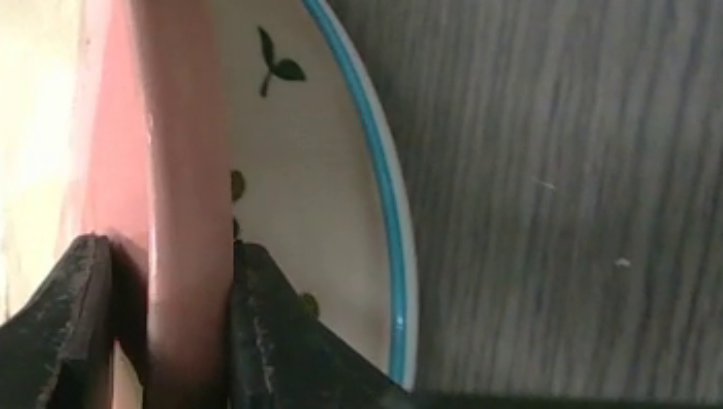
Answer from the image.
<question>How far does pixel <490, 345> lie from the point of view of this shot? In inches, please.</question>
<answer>7.4 in</answer>
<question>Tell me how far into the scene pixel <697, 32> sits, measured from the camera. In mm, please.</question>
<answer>164 mm</answer>
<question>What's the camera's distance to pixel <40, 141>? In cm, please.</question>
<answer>21.9 cm</answer>
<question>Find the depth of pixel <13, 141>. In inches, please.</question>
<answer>8.9 in</answer>
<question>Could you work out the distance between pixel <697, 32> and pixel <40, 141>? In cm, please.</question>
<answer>15.0 cm</answer>
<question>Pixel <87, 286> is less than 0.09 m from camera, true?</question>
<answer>nope</answer>
